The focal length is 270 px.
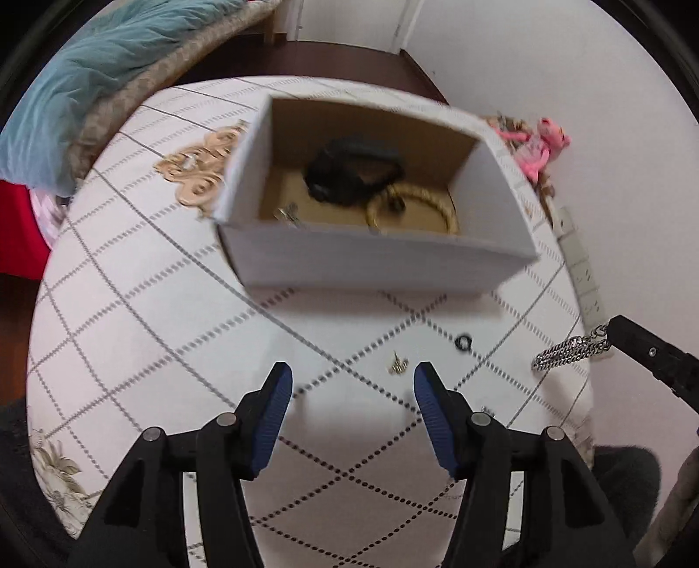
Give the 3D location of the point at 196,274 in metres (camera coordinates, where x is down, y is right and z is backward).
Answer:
(-0.015, -0.104, -0.159)

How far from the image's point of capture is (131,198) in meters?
0.166

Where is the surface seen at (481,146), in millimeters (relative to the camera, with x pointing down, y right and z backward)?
(-125, 108, -178)

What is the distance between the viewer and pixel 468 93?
36.19 inches

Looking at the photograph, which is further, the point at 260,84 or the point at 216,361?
the point at 260,84

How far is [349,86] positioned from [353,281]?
31.5 centimetres

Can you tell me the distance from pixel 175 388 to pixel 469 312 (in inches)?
8.32

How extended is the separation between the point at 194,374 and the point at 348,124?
0.662 feet

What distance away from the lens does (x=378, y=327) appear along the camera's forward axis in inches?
6.79

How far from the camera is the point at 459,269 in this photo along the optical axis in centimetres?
14.9

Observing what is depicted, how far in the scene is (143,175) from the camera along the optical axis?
0.177 meters

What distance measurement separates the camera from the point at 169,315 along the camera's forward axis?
0.475 feet

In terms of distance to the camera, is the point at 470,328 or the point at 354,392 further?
the point at 470,328

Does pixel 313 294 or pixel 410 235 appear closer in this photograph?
pixel 410 235

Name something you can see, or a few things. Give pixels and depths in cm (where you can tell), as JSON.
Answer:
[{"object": "open white cardboard box", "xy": [376, 262], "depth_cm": 13.8}, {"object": "small gold earring", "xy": [399, 364], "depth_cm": 16.6}, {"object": "dark ring", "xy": [463, 342]}, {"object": "white checked tablecloth", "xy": [153, 315], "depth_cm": 14.2}, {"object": "gold bangle", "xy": [437, 206]}, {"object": "black band", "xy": [350, 171]}]

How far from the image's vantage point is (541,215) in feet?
0.898

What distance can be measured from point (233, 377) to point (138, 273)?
4.16 inches

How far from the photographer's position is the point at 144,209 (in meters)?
0.166
